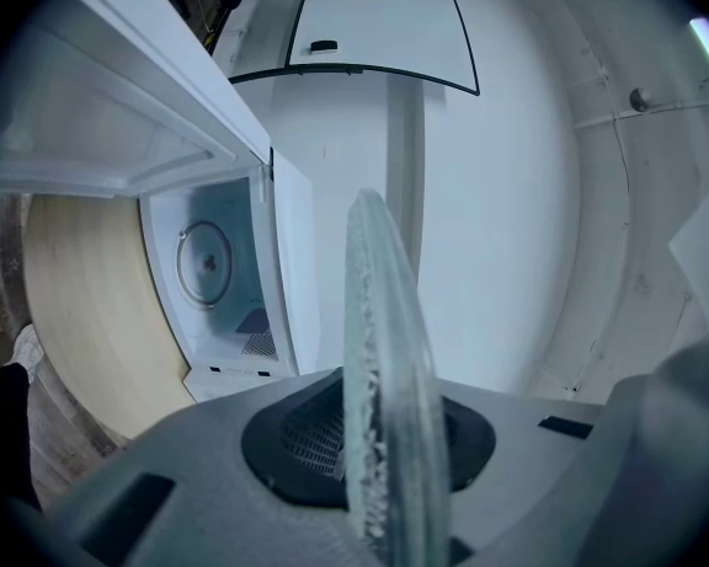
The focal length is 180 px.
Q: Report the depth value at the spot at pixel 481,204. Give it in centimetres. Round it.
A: Around 84cm.
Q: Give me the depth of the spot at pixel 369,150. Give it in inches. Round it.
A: 34in.
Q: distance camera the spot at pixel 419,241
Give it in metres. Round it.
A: Its depth is about 0.90m.
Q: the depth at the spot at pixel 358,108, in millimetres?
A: Somewhere near 789mm.
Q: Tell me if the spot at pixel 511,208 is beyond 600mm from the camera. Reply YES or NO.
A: YES
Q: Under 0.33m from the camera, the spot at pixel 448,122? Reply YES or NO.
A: NO
